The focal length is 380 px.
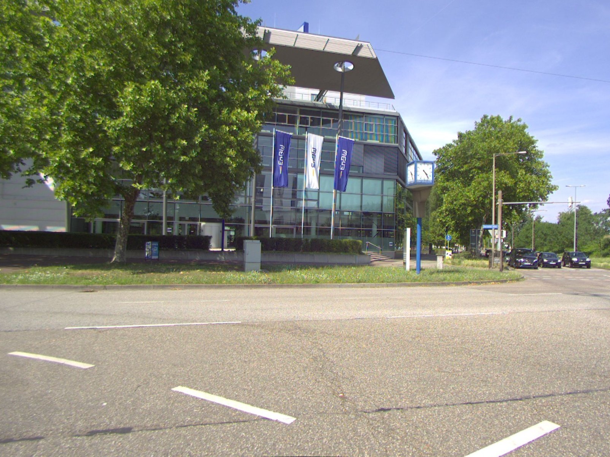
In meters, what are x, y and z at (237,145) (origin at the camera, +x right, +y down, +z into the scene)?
(-3.04, -3.62, 17.02)

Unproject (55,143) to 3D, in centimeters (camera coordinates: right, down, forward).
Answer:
(-952, -310, 1439)

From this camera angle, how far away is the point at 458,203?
38996 millimetres

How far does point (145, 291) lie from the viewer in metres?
10.9

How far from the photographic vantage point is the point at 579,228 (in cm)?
7560

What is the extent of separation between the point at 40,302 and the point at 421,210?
1514 cm

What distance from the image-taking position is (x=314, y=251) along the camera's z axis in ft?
94.7

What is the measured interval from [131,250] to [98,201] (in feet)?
38.9

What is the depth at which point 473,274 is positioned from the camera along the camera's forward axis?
1755 cm

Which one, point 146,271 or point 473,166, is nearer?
point 146,271

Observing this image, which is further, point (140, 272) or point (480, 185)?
point (480, 185)

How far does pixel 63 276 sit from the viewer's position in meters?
12.5

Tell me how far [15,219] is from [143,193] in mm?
12731

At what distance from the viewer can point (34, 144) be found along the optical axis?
1423 cm

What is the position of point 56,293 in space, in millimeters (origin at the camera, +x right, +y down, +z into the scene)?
(-6607, 1678, 10015)

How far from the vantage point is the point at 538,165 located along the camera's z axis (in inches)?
1550

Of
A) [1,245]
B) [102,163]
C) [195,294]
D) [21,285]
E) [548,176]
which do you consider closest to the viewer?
[195,294]

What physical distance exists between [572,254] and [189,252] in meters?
37.7

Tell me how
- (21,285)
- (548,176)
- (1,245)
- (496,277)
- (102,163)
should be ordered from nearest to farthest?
(21,285) → (102,163) → (496,277) → (1,245) → (548,176)

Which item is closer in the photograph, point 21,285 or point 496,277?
point 21,285

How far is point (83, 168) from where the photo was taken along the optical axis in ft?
46.8

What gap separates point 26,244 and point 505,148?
40725 millimetres

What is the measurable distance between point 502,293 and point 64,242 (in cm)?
2655
